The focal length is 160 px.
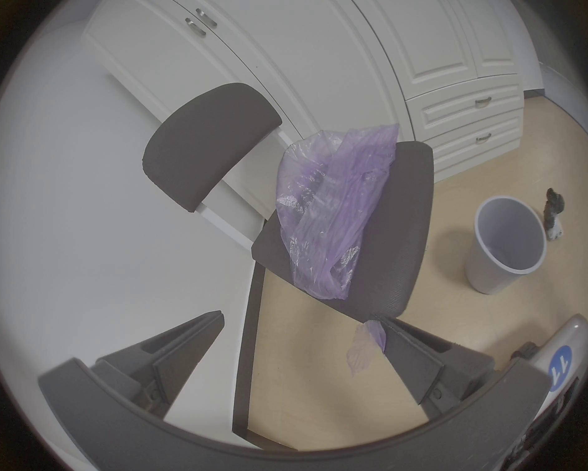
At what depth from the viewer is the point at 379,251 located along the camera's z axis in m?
0.20

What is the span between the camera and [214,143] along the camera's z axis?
32.8 cm

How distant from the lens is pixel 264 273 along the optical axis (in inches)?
39.51

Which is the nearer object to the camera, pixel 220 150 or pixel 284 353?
pixel 220 150

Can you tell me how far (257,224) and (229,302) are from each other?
596 millimetres

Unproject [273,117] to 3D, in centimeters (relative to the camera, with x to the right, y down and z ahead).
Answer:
(-6.2, -34.7, 41.0)

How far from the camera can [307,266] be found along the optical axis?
19.7 cm

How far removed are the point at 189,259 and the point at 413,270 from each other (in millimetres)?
777

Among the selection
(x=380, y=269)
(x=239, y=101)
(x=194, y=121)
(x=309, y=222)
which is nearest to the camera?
(x=380, y=269)

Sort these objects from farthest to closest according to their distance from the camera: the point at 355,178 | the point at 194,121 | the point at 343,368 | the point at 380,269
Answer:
the point at 343,368 > the point at 194,121 > the point at 355,178 > the point at 380,269

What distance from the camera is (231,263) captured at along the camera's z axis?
2.738ft

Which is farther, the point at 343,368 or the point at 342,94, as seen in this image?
the point at 343,368

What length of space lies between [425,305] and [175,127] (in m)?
0.87

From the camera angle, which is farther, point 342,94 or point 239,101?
point 342,94

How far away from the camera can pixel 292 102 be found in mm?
442

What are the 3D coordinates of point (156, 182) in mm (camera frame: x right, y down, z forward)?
(-296, -115, 274)

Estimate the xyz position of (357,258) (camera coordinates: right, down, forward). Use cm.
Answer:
(8.4, 3.0, 20.4)

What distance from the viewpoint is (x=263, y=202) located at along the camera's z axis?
777 millimetres

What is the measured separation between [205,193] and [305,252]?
11.24 inches

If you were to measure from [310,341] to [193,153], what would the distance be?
750 millimetres

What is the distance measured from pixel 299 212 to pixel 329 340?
554mm

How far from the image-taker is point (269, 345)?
27.25 inches

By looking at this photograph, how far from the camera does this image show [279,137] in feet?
1.54
